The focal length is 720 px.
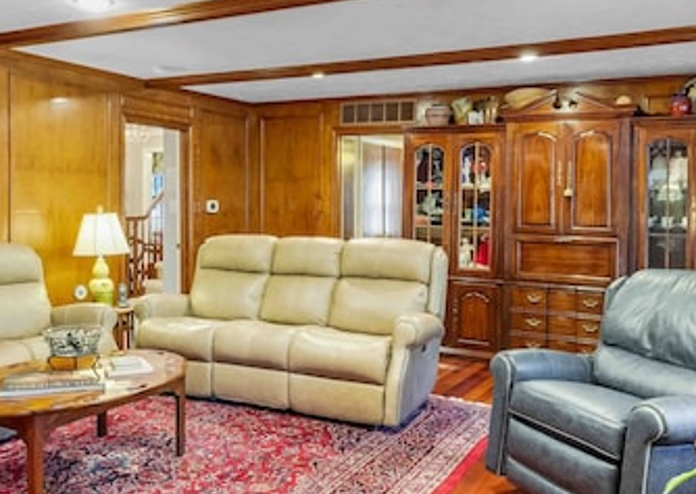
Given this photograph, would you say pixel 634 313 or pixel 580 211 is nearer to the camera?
pixel 634 313

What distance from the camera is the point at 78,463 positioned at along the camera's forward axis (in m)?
3.36

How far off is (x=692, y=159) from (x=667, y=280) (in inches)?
96.7

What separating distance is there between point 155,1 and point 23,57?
1732 millimetres

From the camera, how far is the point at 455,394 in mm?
5060

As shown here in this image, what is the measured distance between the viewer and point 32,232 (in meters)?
4.87

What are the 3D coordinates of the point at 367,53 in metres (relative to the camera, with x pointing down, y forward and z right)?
(-1.32, 4.96, 0.12)

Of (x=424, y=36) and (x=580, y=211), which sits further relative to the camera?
(x=580, y=211)

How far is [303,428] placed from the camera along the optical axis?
410 cm

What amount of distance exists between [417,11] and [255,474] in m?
2.49

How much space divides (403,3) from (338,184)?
3639mm

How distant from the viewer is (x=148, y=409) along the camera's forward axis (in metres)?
4.35

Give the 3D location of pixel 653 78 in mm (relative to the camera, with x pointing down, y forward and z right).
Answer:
(-1347, 6140, 2370)

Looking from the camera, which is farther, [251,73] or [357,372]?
[251,73]

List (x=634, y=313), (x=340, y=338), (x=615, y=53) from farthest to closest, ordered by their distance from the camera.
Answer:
(x=615, y=53) > (x=340, y=338) > (x=634, y=313)

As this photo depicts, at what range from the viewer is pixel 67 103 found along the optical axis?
5.15 m

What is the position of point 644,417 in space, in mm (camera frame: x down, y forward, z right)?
(579, 2698, 992)

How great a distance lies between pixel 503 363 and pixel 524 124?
3.08m

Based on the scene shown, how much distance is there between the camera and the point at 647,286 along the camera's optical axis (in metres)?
3.64

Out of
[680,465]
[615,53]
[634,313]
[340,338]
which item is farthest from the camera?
[615,53]

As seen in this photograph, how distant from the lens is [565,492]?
299 centimetres

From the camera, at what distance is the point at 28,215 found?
4827 millimetres

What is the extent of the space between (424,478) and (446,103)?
397cm
